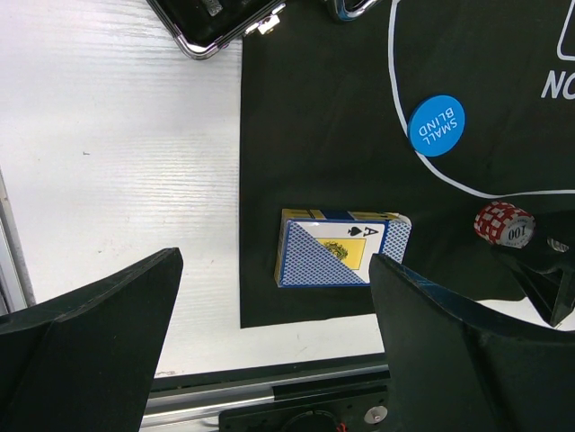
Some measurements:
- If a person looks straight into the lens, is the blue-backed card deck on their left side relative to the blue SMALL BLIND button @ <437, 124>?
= no
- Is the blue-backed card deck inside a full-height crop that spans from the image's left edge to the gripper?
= no
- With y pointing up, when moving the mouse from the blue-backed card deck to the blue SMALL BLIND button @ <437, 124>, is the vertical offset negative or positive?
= positive
